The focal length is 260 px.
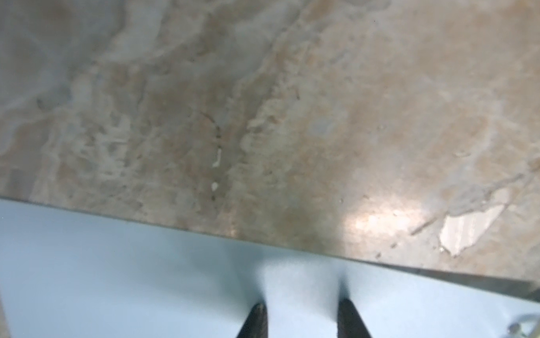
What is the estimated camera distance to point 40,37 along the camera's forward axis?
6.6 cm

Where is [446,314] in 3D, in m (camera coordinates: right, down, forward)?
(0.064, 0.049, 0.091)

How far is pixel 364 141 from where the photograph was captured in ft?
0.223

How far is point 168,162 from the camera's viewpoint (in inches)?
2.98

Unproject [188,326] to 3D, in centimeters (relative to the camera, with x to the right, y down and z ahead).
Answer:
(-2.8, 5.2, 10.0)

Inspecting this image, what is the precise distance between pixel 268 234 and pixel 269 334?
42 millimetres

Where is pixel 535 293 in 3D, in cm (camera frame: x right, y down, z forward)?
(9.5, 4.2, 8.5)

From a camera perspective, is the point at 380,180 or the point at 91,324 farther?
the point at 91,324

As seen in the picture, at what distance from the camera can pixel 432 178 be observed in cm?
7.0

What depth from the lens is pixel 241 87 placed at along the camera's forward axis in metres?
0.066

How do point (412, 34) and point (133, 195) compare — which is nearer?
point (412, 34)

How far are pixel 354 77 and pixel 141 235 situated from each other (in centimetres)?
7.4

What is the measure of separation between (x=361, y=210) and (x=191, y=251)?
0.053 metres

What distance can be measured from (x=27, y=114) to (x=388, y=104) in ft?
0.297

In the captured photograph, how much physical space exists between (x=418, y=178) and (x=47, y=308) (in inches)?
4.98

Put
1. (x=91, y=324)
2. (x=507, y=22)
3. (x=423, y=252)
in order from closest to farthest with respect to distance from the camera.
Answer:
(x=507, y=22)
(x=423, y=252)
(x=91, y=324)

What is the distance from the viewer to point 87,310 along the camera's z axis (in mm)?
100

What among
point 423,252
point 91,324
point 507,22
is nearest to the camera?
point 507,22

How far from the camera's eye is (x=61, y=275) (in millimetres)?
94

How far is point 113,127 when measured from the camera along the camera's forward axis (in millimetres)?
73

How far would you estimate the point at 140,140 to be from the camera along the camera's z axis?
74 mm

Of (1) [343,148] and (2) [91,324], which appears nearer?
(1) [343,148]

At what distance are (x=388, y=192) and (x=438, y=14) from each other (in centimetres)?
4.4
